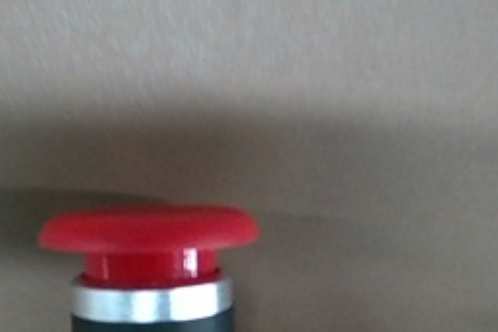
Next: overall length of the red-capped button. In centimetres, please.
3.3 cm
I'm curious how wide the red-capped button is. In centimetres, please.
1.4 cm
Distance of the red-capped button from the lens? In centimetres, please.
12.5 cm
